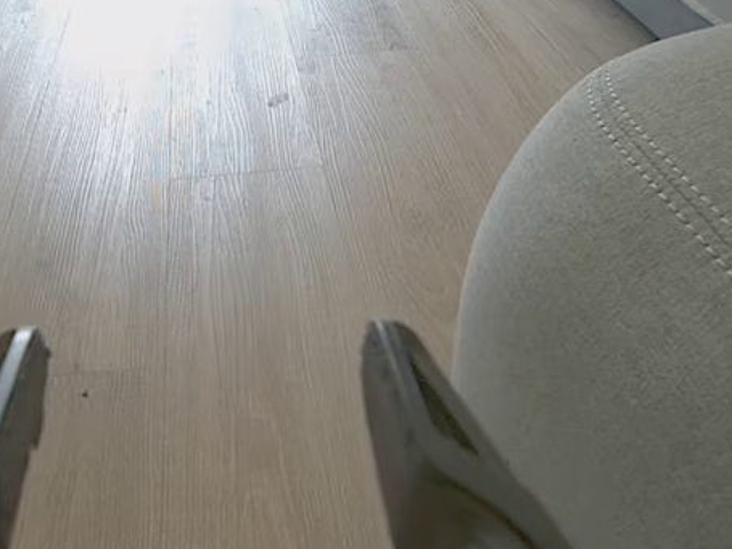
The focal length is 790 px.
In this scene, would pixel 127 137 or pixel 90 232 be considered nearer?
pixel 90 232

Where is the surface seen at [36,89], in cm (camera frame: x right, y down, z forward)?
(-47.4, -26.7, 107.5)

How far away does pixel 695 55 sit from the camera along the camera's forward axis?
348 mm

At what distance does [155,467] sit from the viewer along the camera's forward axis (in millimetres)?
605

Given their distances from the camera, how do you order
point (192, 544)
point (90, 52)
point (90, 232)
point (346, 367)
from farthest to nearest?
1. point (90, 52)
2. point (90, 232)
3. point (346, 367)
4. point (192, 544)

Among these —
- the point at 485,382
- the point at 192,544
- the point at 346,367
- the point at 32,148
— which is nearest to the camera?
the point at 485,382

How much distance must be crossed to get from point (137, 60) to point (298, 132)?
335 mm

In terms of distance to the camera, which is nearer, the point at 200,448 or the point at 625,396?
the point at 625,396

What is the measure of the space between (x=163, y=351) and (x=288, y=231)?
20.8 centimetres

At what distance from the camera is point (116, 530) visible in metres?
0.561

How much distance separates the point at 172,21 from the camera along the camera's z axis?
125.5 centimetres

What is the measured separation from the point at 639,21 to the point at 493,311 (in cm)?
90.2

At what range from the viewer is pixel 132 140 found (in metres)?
0.969

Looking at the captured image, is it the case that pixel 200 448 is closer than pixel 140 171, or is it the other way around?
pixel 200 448

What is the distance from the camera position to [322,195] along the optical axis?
2.911ft

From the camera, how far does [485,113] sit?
102.6cm

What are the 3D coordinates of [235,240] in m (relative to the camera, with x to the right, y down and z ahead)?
(-0.136, -0.034, 0.823)

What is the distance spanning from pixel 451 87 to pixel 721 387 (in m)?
0.868

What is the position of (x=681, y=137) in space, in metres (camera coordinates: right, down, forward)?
(0.111, -0.050, 0.313)

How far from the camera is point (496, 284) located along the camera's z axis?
391 mm

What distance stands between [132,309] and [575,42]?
2.499 feet

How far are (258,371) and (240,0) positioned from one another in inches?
33.68

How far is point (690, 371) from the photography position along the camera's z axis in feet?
0.883
